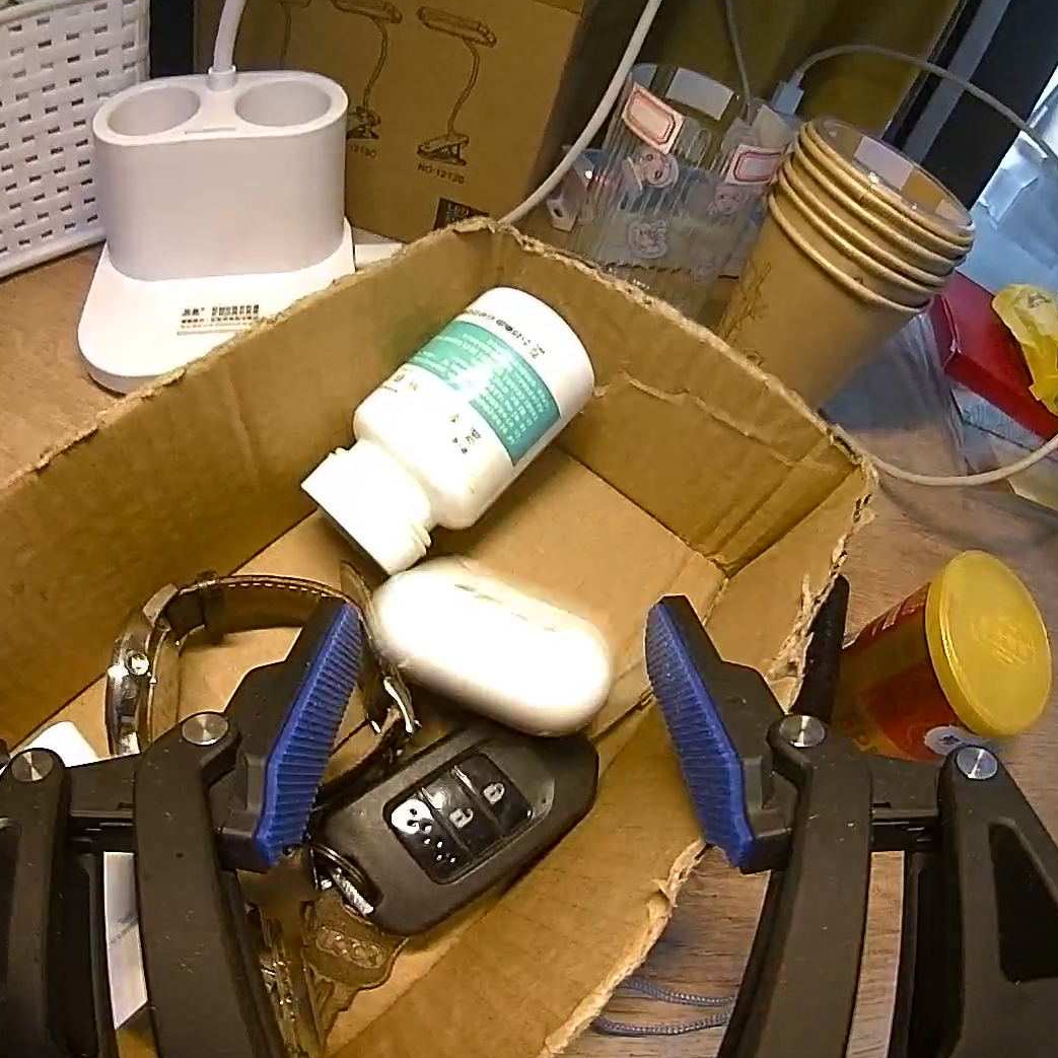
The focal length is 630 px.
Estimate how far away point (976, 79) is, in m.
0.287
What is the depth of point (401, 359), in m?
0.168
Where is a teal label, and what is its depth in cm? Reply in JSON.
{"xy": [491, 377], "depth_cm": 15.2}
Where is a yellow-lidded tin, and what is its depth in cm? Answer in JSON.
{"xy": [954, 669], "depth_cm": 11.8}
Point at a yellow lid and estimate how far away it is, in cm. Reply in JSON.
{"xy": [987, 633], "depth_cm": 12.5}
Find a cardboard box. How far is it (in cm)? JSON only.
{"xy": [694, 482], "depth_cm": 17.8}
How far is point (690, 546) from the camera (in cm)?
19.0
